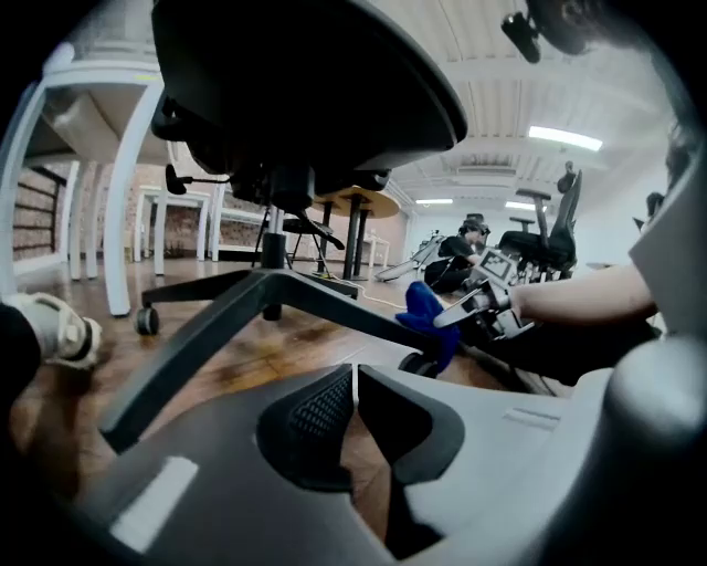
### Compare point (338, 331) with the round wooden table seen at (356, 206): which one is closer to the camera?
point (338, 331)

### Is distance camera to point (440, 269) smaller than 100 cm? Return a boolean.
False

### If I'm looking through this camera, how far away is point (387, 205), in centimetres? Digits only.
142.5

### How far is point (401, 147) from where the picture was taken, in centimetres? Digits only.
24.0

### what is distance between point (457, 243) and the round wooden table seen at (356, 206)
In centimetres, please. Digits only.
95.7

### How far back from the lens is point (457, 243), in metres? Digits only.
1.313

